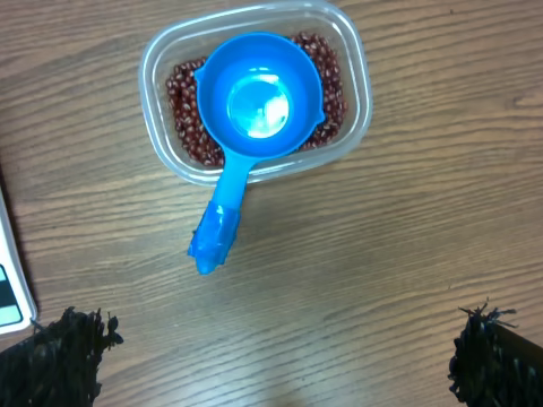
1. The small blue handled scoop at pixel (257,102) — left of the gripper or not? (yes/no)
Yes.
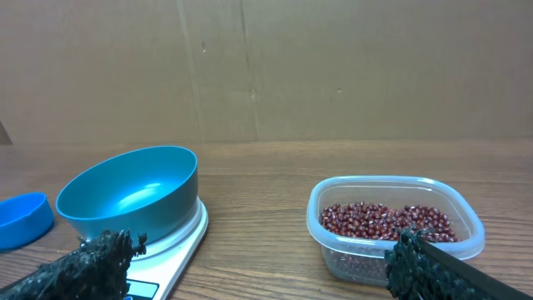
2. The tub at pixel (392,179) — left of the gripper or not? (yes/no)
No.
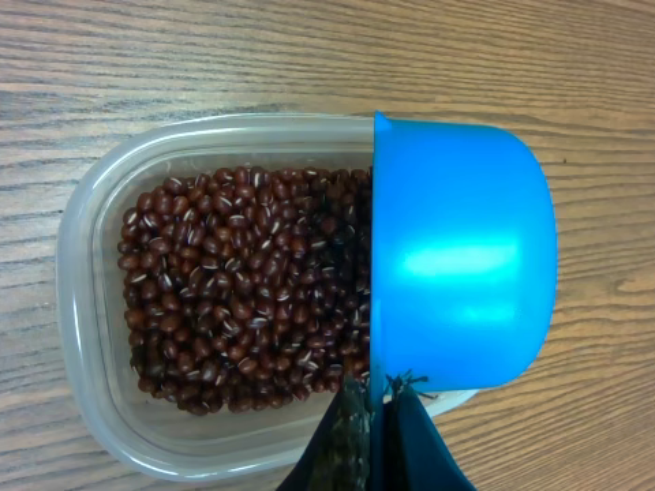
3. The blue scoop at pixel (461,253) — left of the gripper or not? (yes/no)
No.
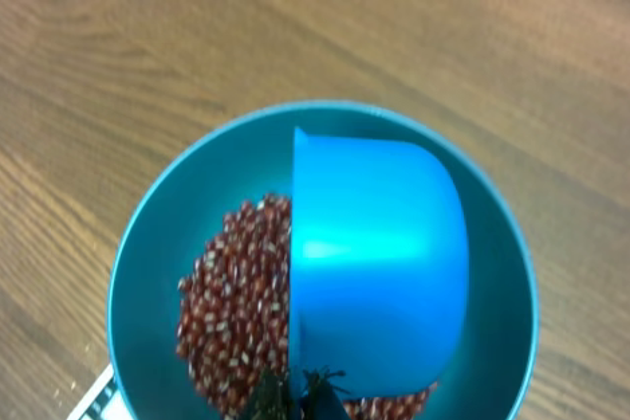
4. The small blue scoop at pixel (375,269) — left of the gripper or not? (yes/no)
No.
